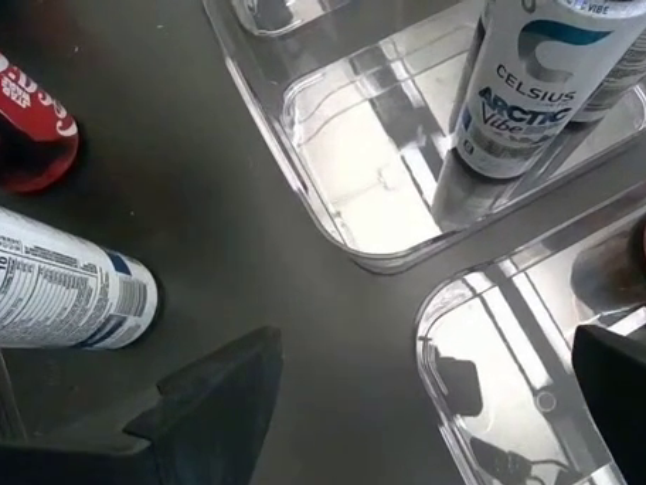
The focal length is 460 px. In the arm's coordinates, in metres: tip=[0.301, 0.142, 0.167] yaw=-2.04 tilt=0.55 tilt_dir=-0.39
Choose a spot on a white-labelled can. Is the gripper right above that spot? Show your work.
White-labelled can: at (31, 290)
Where the gripper would land: (415, 341)
Error right in the picture ≈ -0.152 m
Error up in the picture ≈ 0.018 m
Picture right, in the arm's axes = (cos(yaw), sin(yaw)) = (cos(-2.04), sin(-2.04)) = (-0.452, -0.892)
Picture up, in the arm's axes = (-sin(yaw), cos(yaw)) = (0.892, -0.452)
Move = error right · picture right + error up · picture up = -0.152 · (-0.452, -0.892) + 0.018 · (0.892, -0.452) = (0.085, 0.127) m
Goal = tip + move = (0.301, 0.142) + (0.085, 0.127) = (0.386, 0.269) m
Distance to move = √(0.085² + 0.127²) = 0.153 m
Lined up (within 0.02 m)? 0.153 ≥ 0.02, so no
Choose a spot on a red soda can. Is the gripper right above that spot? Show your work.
Red soda can: at (3, 129)
Where the gripper would land: (415, 341)
Error right in the picture ≈ -0.219 m
Error up in the picture ≈ 0.109 m
Picture right, in the arm's axes = (cos(yaw), sin(yaw)) = (cos(-2.04), sin(-2.04)) = (-0.452, -0.892)
Picture up, in the arm's axes = (-sin(yaw), cos(yaw)) = (0.892, -0.452)
Move = error right · picture right + error up · picture up = -0.219 · (-0.452, -0.892) + 0.109 · (0.892, -0.452) = (0.196, 0.146) m
Goal = tip + move = (0.301, 0.142) + (0.196, 0.146) = (0.497, 0.288) m
Distance to move = √(0.196² + 0.146²) = 0.244 m
Lined up (within 0.02 m)? 0.244 ≥ 0.02, so no
